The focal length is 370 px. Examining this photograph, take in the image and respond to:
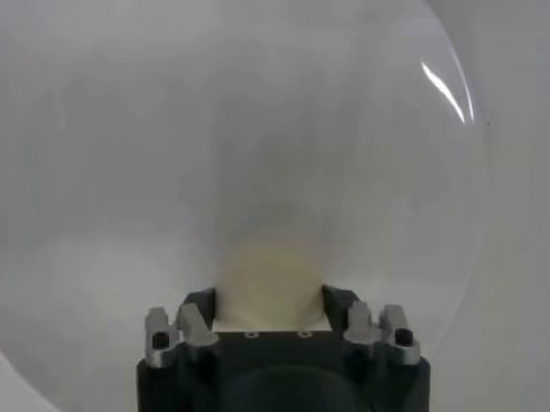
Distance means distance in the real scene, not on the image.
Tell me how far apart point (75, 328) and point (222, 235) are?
0.098 metres

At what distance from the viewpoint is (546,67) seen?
287 millimetres

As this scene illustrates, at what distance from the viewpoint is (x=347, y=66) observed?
0.774ft

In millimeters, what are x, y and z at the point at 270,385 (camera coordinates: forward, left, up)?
(127, 2, -62)

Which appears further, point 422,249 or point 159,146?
point 422,249

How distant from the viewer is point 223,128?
0.723 feet

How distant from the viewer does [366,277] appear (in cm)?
25.4

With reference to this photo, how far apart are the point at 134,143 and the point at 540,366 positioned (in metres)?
0.357

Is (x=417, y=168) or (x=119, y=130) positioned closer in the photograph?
(x=119, y=130)

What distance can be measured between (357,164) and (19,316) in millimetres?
216

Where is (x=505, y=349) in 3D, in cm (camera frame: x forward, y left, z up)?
(29.9, -18.3, -11.4)

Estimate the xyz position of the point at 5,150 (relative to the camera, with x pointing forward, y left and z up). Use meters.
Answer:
(0.181, 0.139, 0.029)

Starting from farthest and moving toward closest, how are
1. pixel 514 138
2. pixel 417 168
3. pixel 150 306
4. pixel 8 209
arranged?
pixel 514 138, pixel 417 168, pixel 150 306, pixel 8 209

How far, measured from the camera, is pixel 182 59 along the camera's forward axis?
209 millimetres

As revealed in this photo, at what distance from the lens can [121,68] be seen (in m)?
0.200

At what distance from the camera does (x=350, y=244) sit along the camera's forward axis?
0.818 feet

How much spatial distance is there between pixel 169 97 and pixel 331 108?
0.100 m

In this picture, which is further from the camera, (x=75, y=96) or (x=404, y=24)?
(x=404, y=24)

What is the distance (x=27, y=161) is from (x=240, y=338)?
145 millimetres

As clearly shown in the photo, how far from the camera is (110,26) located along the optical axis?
19.3 cm

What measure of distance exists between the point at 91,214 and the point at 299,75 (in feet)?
0.487

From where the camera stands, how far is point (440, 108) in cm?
24.5

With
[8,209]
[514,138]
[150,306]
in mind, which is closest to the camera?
[8,209]
